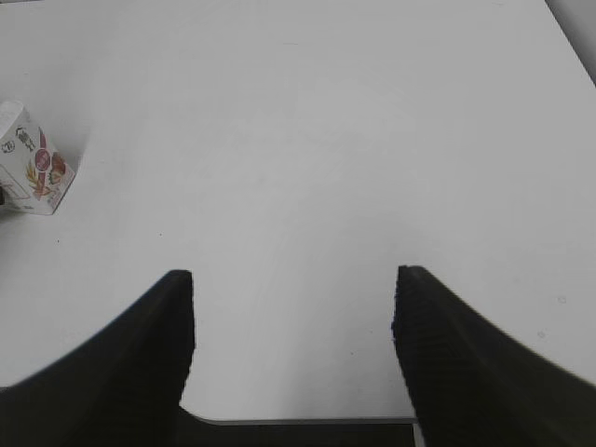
With respect to the fingers, the bottle at [33, 171] is located on the left.
